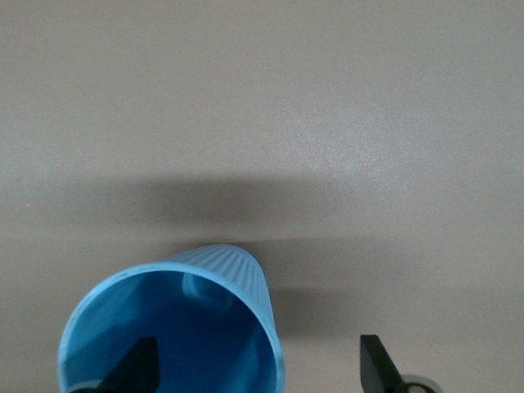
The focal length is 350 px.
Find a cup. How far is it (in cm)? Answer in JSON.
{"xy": [202, 299], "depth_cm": 22.8}
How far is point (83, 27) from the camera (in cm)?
21.2
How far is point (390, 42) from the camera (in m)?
0.211
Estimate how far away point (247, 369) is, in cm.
18.0
